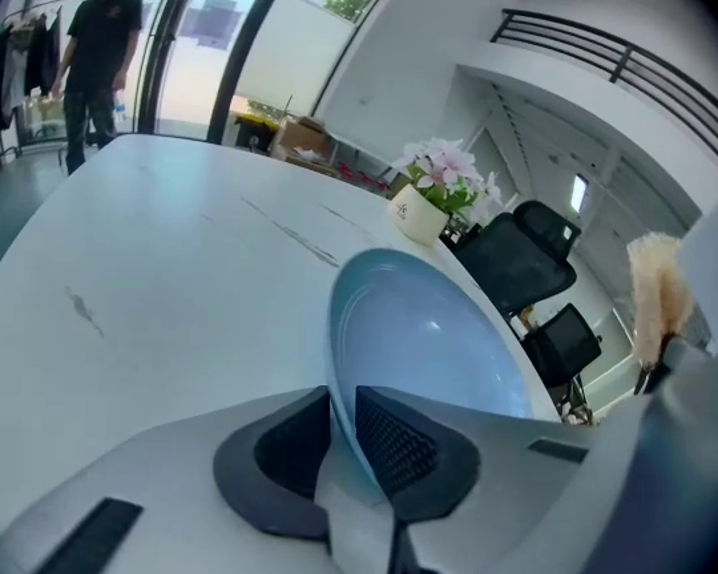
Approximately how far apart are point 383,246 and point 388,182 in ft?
8.211

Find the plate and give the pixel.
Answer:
(434, 350)

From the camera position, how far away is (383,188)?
85.48 inches

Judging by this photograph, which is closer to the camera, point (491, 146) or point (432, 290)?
point (432, 290)

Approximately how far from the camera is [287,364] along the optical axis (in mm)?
109

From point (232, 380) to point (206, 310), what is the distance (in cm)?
4.6

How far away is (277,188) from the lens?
244 millimetres

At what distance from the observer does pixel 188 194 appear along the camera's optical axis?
0.148 m

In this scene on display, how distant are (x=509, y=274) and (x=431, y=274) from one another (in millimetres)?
828

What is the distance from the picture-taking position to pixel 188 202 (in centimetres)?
14.2

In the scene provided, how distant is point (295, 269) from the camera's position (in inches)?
6.47

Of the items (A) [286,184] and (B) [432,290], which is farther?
(A) [286,184]

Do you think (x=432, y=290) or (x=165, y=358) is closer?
(x=165, y=358)

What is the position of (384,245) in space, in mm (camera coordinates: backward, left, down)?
(-297, -39, -63)

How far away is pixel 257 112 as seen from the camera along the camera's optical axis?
4.911 ft

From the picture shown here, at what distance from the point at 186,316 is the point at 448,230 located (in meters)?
4.571

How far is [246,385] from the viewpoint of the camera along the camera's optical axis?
3.49 inches

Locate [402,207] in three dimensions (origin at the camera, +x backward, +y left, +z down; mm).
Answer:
(-393, -90, -161)
